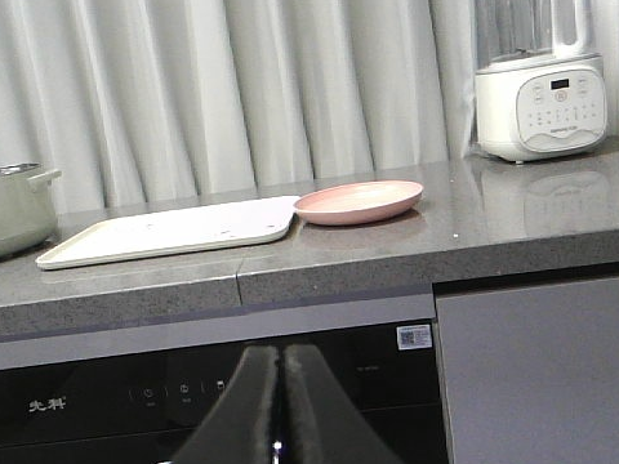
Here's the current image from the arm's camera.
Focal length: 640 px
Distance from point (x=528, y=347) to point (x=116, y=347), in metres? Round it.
Just about 0.50 m.

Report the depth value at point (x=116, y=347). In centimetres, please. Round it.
It's 79 cm away.

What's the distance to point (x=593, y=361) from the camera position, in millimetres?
That's 766 mm.

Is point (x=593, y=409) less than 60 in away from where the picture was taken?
Yes

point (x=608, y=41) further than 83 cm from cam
Yes

